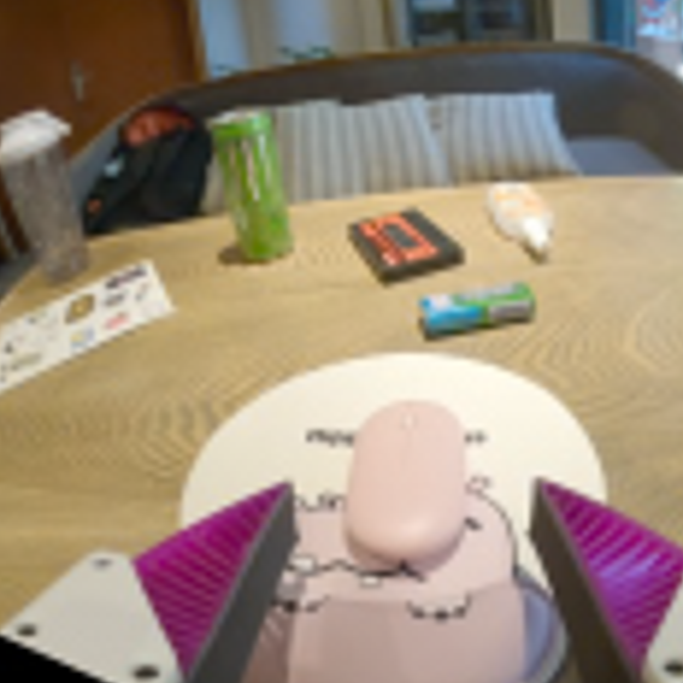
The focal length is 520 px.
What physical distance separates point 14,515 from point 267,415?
200mm

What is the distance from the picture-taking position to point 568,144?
122.5cm

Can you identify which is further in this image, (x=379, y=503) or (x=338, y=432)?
(x=338, y=432)

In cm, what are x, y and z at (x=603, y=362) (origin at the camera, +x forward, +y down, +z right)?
(31.6, 1.7, 17.5)

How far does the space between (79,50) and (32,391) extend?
10.235 ft

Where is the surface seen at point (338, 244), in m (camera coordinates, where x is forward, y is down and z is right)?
(0.532, -0.101, -0.004)

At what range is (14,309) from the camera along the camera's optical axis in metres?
0.554

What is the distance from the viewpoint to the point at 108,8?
2408 mm

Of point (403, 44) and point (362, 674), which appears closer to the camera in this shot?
point (362, 674)

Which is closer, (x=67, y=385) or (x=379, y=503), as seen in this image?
(x=379, y=503)

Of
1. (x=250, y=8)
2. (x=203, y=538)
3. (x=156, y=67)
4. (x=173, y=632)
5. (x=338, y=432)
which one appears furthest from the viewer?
(x=156, y=67)

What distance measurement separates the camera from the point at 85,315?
1.644 feet

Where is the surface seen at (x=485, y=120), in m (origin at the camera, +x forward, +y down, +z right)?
(1.222, -0.575, 0.369)

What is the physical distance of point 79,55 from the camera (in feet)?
8.342

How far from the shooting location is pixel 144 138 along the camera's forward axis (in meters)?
1.454

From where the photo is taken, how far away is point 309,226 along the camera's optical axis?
0.581 meters

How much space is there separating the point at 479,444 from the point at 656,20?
2.230 meters

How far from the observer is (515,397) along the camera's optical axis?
0.303 m

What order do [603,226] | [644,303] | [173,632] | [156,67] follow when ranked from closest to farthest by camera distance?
[173,632] < [644,303] < [603,226] < [156,67]

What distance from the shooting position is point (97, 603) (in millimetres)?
87

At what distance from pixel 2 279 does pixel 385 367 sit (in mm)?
3246

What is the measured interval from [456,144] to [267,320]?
97.4 cm

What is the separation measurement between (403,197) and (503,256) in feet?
0.665
